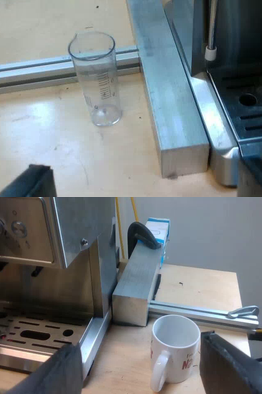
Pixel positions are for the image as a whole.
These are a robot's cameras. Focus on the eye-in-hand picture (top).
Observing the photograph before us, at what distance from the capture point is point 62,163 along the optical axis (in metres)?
0.441

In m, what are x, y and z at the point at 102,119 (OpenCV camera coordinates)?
(-0.036, 0.027, 0.469)

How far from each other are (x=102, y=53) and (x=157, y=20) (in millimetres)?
142

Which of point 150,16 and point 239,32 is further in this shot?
point 150,16

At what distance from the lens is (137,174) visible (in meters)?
0.420

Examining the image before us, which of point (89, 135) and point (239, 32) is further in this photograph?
point (89, 135)

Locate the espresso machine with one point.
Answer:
(261,23)

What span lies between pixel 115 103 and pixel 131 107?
45 mm

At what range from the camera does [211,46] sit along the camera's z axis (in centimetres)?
41.8

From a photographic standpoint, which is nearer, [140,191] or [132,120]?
[140,191]

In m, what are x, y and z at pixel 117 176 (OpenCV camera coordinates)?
(-0.015, 0.089, 0.421)

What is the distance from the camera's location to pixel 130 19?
0.596m

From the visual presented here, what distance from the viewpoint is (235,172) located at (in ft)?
1.217

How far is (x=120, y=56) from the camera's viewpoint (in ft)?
1.754

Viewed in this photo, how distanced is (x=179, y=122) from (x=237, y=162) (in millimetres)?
74

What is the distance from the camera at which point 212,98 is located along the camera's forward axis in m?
0.420

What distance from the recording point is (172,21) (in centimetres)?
54.7

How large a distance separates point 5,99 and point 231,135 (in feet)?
1.058
